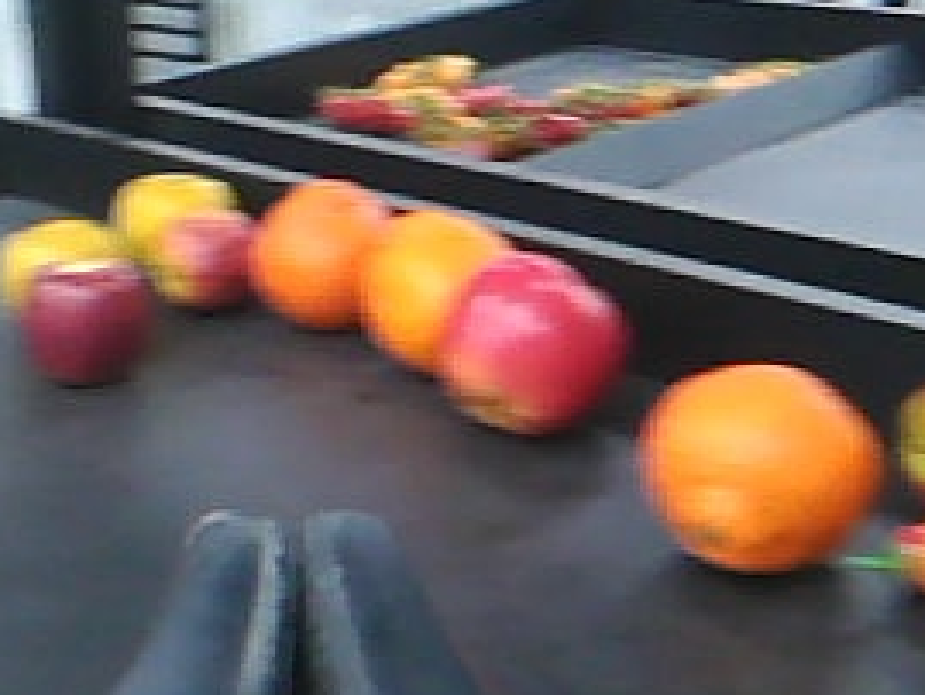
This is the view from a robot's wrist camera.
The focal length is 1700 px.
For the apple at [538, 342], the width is 9.5 centimeters.
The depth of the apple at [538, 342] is 87.9 centimeters.
